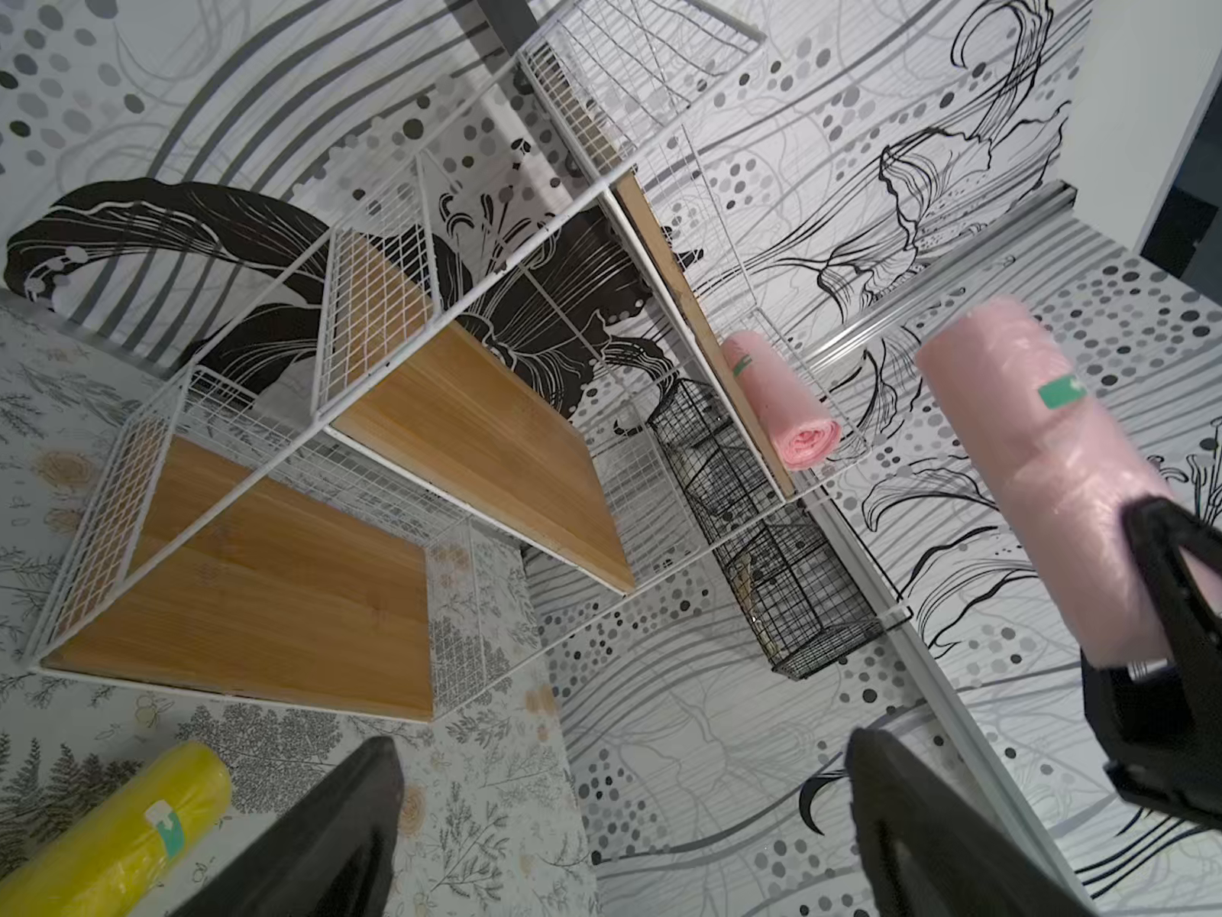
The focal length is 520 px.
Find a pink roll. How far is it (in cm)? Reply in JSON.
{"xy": [796, 422], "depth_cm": 38.8}
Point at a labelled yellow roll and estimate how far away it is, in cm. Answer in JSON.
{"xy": [98, 867], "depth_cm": 24.6}
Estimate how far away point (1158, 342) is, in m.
0.60
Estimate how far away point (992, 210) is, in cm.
71.2
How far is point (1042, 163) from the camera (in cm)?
67.9
